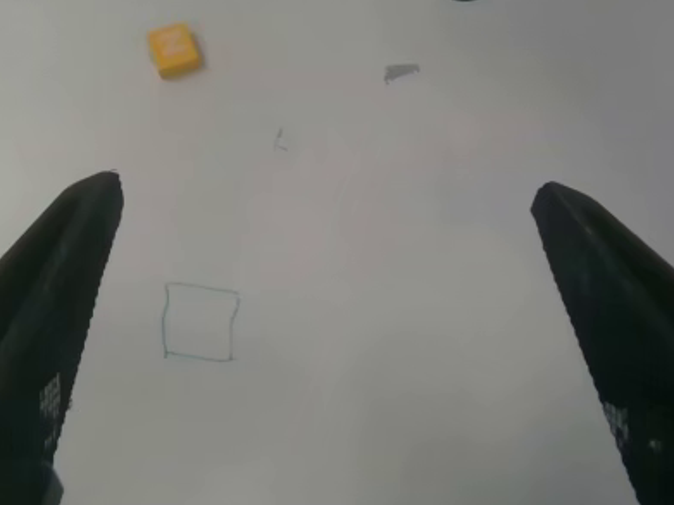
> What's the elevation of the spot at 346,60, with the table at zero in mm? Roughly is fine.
about 0 mm
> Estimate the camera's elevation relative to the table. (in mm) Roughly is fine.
about 388 mm
